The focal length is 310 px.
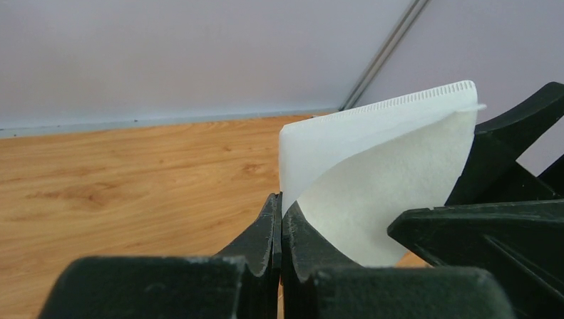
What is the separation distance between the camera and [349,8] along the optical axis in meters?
0.699

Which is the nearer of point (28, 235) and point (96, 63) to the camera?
point (28, 235)

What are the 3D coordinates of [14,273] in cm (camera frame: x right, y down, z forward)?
(-37.8, 16.2, 43.1)

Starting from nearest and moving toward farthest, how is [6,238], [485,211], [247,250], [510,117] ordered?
[247,250] → [485,211] → [510,117] → [6,238]

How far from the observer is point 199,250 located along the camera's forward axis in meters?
0.550

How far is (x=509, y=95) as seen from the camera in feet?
2.097

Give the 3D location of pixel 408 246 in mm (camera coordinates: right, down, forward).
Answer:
(56, 38, 134)

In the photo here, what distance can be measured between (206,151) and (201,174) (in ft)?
0.215

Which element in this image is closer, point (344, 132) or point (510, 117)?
point (344, 132)

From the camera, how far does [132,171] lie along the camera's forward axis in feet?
1.947

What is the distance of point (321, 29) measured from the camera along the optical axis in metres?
0.711

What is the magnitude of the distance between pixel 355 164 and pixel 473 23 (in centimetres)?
72.6

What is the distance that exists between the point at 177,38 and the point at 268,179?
34.1 centimetres

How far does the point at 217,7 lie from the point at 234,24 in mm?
50

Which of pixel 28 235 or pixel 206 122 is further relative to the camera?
pixel 206 122

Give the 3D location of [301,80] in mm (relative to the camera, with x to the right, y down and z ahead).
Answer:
(51, -209, 816)

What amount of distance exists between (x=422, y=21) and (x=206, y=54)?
1.770 ft

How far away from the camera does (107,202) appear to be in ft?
1.770

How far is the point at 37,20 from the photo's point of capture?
1.494 feet

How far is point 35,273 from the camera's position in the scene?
17.33 inches

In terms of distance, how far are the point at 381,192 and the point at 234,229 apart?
490 millimetres

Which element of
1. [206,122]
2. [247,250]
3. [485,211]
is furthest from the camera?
[206,122]

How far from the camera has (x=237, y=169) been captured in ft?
2.259
